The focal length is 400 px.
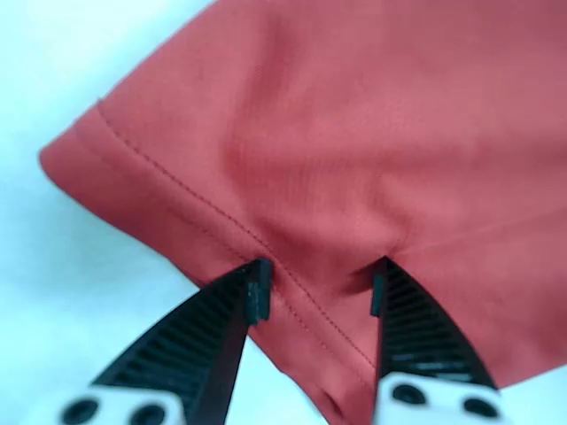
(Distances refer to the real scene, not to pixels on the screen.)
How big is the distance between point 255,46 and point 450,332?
0.288ft

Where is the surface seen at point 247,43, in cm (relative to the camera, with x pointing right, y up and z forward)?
(-1.0, 4.6, 10.8)

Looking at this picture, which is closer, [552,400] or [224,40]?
[224,40]

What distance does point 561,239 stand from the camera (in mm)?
146

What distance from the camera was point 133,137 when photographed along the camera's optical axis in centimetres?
11.2

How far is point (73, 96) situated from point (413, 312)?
114 mm

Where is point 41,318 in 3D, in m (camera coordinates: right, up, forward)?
(-0.088, -0.038, 0.146)

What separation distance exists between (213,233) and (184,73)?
4.9 centimetres

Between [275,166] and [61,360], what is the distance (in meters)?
0.12

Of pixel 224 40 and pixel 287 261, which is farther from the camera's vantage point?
pixel 287 261

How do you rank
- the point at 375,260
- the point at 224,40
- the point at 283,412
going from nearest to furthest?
the point at 224,40
the point at 375,260
the point at 283,412

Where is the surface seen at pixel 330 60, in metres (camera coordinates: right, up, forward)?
(0.014, 0.044, 0.115)

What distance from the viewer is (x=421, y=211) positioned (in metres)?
0.14

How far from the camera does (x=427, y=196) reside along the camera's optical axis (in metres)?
0.13

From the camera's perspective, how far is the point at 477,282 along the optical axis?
0.502ft

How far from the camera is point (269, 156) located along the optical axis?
119mm

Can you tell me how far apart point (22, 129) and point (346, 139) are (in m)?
0.10

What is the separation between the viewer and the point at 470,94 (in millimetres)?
122

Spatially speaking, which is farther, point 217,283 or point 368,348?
point 368,348

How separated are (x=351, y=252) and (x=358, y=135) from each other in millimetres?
40

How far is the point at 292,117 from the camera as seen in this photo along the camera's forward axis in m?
0.12

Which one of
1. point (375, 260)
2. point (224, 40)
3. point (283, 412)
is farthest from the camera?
point (283, 412)

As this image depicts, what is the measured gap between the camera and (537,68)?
121mm
